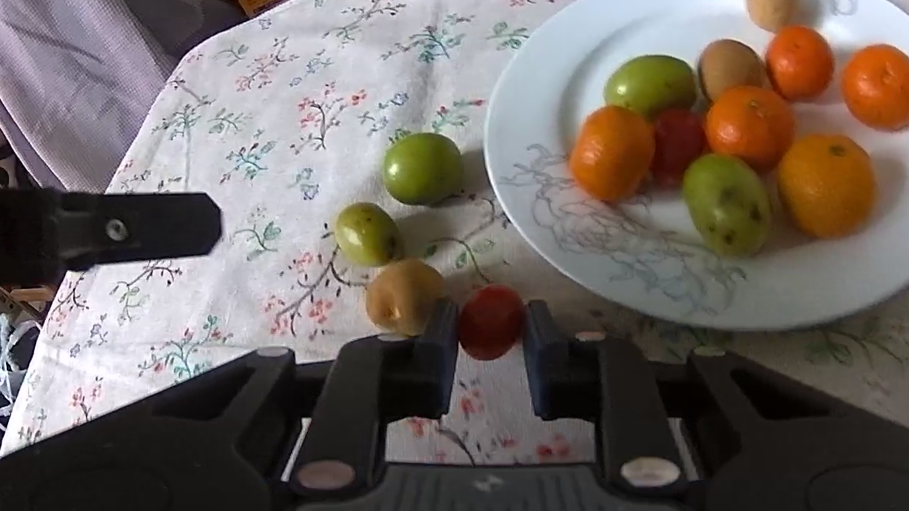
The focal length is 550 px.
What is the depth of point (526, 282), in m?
0.189
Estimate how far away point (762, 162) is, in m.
0.170
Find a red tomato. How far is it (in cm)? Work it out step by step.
Position in the image: (492, 318)
Opposite edges: (466, 351), (515, 292)
Size in the image = √((515 − 466)² + (351 − 292)²) = 77 px
Actual size ≈ 1.9 cm
Distance from the camera = focal length × actual size ÷ size in the image = 550 × 1.9 ÷ 77 = 13.6 cm
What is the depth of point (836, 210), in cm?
14.1
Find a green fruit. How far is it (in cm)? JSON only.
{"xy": [726, 198], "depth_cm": 15.2}
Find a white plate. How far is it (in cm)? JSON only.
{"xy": [640, 255], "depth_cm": 17.1}
